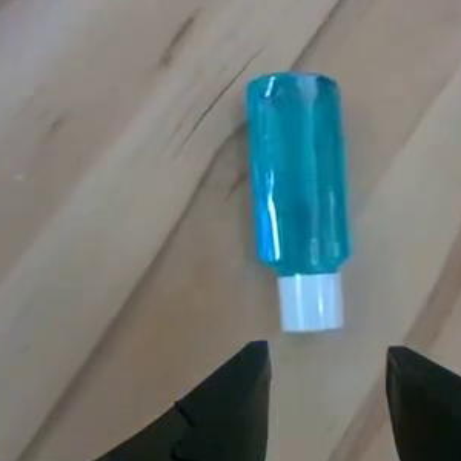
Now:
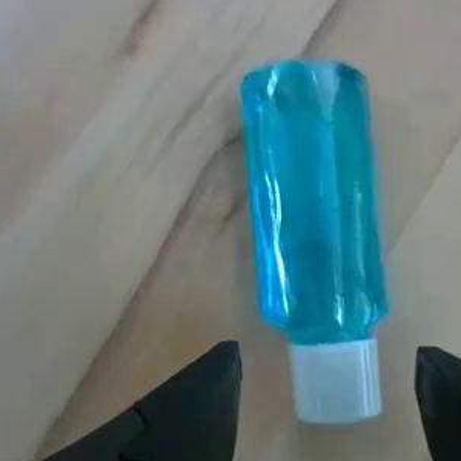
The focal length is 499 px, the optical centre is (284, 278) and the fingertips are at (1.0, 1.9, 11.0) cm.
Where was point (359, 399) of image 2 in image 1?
[328, 314]
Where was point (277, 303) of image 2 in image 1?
[270, 247]
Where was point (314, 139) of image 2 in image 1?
[299, 130]
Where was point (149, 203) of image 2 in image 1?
[178, 175]
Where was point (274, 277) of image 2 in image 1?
[268, 229]
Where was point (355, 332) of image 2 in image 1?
[326, 268]
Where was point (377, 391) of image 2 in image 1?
[341, 310]
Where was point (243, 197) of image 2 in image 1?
[246, 171]
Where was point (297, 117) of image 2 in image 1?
[287, 114]
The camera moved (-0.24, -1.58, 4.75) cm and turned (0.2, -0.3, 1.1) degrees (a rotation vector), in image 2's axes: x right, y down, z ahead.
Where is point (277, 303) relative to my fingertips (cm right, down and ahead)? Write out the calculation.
Same point in image 1: (270, 247)
Lens distortion: small
With the camera's turn undone = (270, 247) rotated by (-0.2, 0.3, -1.1) degrees = (272, 249)
Parallax in y = 249 - 303 = -54 px
Pixels from centre = 249 - 278 = -29 px
Depth = (focal length × move down - pixels from centre × move ahead) / parallax = (499 × (-1.58) - (-29) × 4.75) / (-54) = (-788.42 - (-137.75)) / (-54) = -650.67 / (-54) = 12.0 cm
Right of the camera = (x - centre x) × depth / focal length = (277 - 284) × 12.0 / 499 = -0.2 cm
Down from the camera = (y - centre y) × depth / focal length = (303 - 278) × 12.0 / 499 = 0.6 cm
Offset = (right, down, depth) - fingertips = (-0.2, 0.6, 12.0) - (1.0, 1.9, 11.0) = (-1.2, -1.3, 1.0) cm
Between the fingers? maybe
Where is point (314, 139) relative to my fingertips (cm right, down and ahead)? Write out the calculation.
Same point in image 1: (299, 130)
Lens distortion: small
With the camera's turn undone = (299, 130) rotated by (-0.2, 0.3, -1.1) degrees = (299, 132)
Parallax in x = 299 - 314 = -15 px
Pixels from centre = 299 - 284 = 15 px
Depth = (focal length × move right - pixels from centre × move ahead) / parallax = (499 × (-0.24) - 15 × 4.75) / (-15) = (-119.76 - 71.25) / (-15) = -191.01 / (-15) = 12.7 cm
Right of the camera = (x - centre x) × depth / focal length = (314 - 284) × 12.7 / 499 = 0.8 cm
Down from the camera = (y - centre y) × depth / focal length = (139 - 278) × 12.7 / 499 = -3.5 cm
Offset = (right, down, depth) - fingertips = (0.8, -3.5, 12.7) - (1.0, 1.9, 11.0) = (-0.2, -5.4, 1.7) cm
Between the fingers? no
